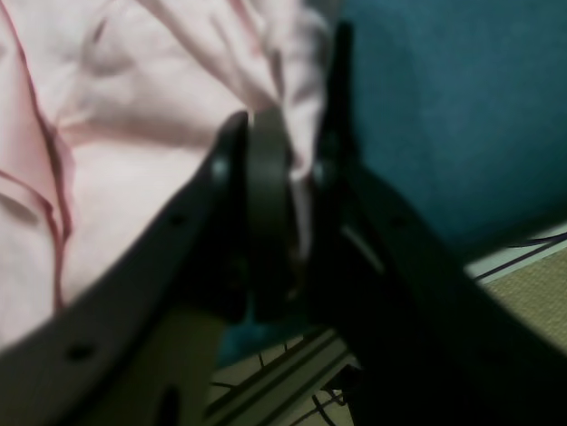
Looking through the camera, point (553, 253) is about 77.9cm away.
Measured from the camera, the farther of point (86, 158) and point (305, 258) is point (86, 158).
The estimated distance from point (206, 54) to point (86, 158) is 5.8cm.
